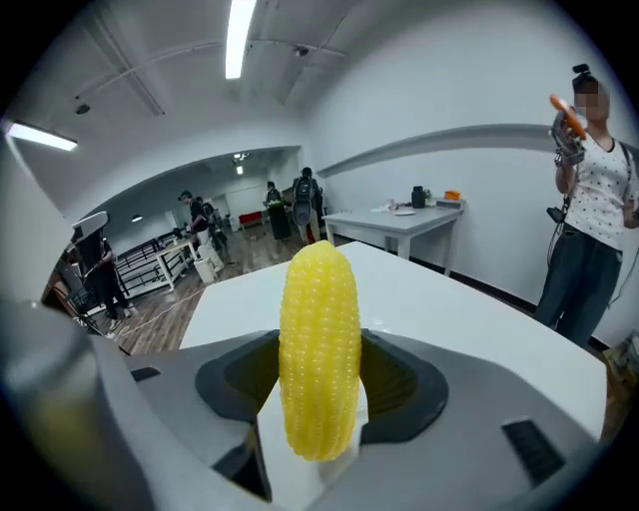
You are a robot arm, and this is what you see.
Between the spot at pixel (391, 152) and the spot at pixel (294, 173), the one closer to the camera is the spot at pixel (391, 152).
The spot at pixel (200, 140) and the spot at pixel (251, 121) differ in depth, and the closer of them is the spot at pixel (200, 140).
The spot at pixel (253, 262) is at a depth of 2.81 meters.
The 3D distance between the spot at pixel (253, 262) and the spot at pixel (404, 132) comes to 3.11 meters.
Checking the spot at pixel (330, 167) against the spot at pixel (404, 132), the farther from the camera turns out to be the spot at pixel (330, 167).
